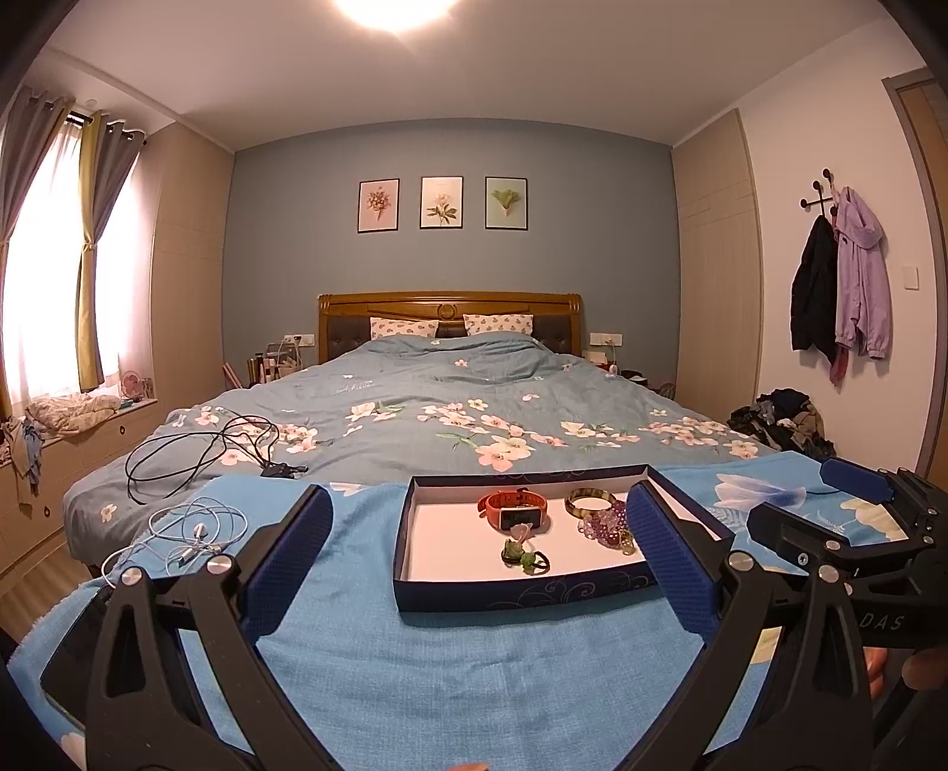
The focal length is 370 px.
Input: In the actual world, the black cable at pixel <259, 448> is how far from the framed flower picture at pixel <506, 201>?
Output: ~2.217 meters.
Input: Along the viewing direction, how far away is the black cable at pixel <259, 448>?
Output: ~0.771 meters.
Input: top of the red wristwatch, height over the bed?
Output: ~0.029 meters.
